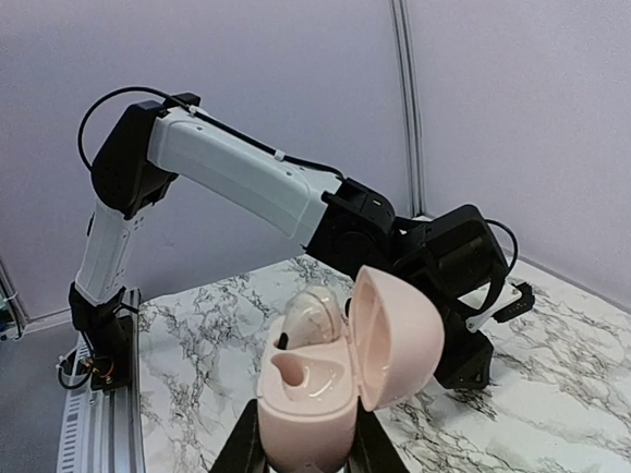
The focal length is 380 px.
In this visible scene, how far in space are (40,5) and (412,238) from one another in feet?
2.562

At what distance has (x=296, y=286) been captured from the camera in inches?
27.69

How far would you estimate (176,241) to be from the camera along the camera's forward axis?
774 mm

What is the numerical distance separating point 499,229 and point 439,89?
13.58 inches

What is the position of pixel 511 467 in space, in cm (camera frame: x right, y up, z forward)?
(20.2, -23.6, 29.9)

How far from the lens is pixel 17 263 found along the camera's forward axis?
24.62 inches

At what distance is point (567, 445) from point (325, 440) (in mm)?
405

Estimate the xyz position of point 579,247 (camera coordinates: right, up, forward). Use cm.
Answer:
(47.2, -2.4, 55.9)

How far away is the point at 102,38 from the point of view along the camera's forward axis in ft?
1.891

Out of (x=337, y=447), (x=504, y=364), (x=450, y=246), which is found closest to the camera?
(x=337, y=447)

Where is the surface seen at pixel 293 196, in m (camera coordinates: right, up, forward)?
(-0.018, 0.033, 0.312)

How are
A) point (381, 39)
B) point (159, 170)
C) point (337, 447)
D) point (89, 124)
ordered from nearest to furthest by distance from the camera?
1. point (337, 447)
2. point (159, 170)
3. point (89, 124)
4. point (381, 39)

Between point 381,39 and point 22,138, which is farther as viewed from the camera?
point 381,39

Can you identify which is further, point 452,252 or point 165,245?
point 165,245

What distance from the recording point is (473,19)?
62.7 centimetres

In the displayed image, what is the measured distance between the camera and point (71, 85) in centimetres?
57.9

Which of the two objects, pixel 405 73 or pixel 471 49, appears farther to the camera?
pixel 405 73

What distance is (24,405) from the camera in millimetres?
432

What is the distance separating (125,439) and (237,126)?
0.615 m

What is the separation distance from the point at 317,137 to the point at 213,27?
339mm

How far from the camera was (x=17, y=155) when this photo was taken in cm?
56.9

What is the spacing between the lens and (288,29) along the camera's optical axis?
72.7cm

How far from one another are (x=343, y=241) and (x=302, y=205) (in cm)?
4.5
